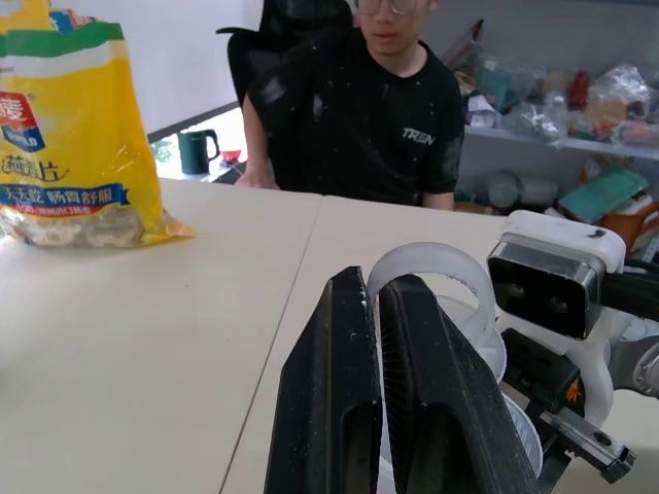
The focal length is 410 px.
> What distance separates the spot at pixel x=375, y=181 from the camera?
96.9 cm.
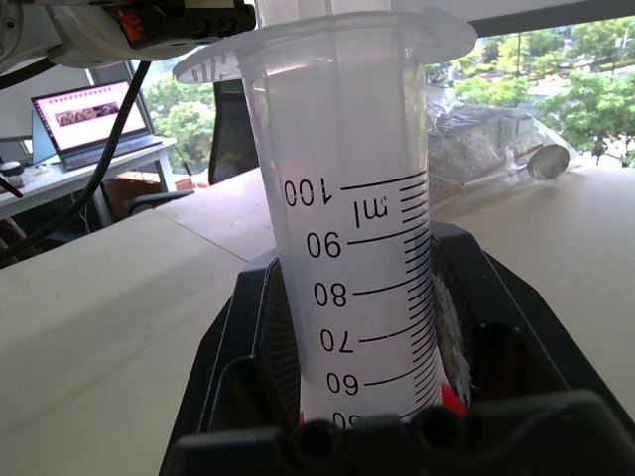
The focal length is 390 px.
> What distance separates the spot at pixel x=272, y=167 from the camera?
7.8 cm.
